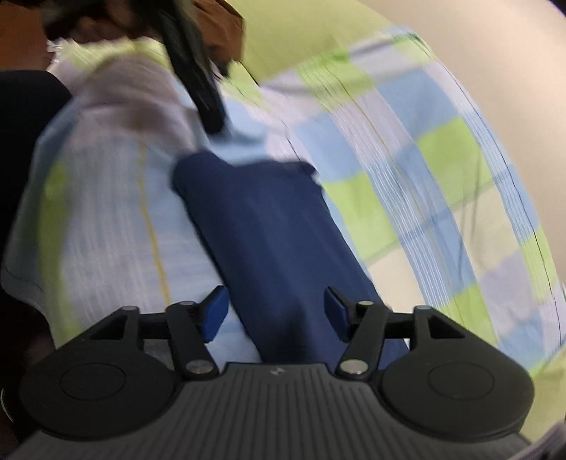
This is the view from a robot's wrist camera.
Between the spot at pixel (235, 353) and the spot at pixel (383, 149), the one that lies farther from the camera is the spot at pixel (383, 149).
Along the camera's viewing axis, the spot at pixel (444, 119) is 499 mm out.
The z-distance from the camera to the spot at pixel (433, 264) is 501 mm.
From where the picture was taken, the spot at pixel (427, 212) is about 518 mm away.
The camera is separated from the spot at pixel (489, 170) by 463 mm.
